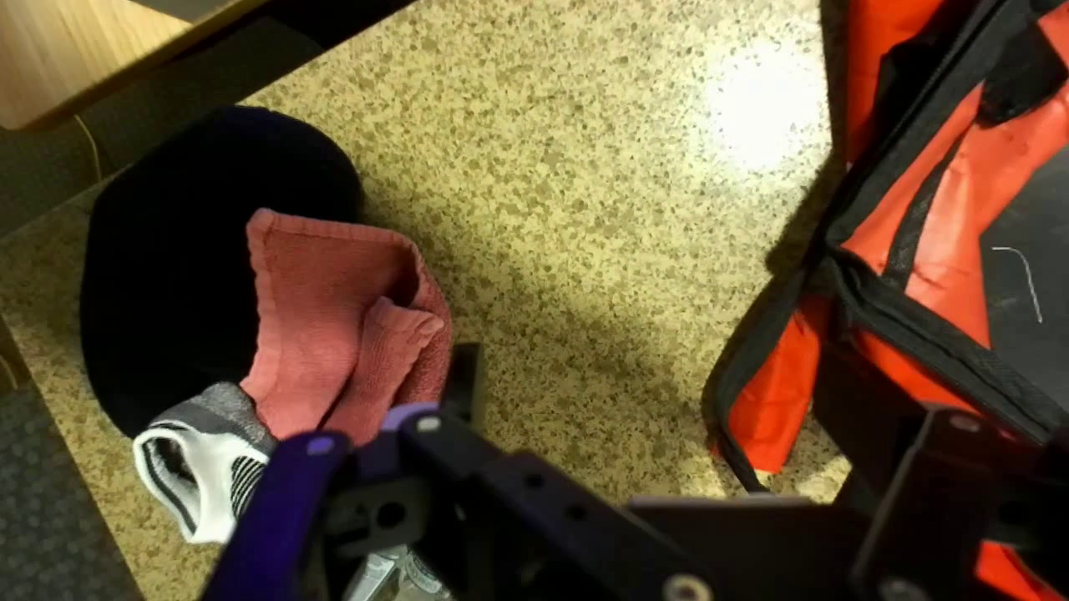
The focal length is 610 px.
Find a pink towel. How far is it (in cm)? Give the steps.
Position in the image: (354, 339)
Opposite edges: (260, 324), (450, 330)
Apparent span = √((450 - 260)² + (330 - 324)²) = 190 px
Physical span ≈ 10.4 cm
Distance from the camera = focal length × physical span / apparent span = 610 × 10.4 / 190 = 33.4 cm
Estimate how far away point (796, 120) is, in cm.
33.1
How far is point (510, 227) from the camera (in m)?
0.36
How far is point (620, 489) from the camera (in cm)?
37.3
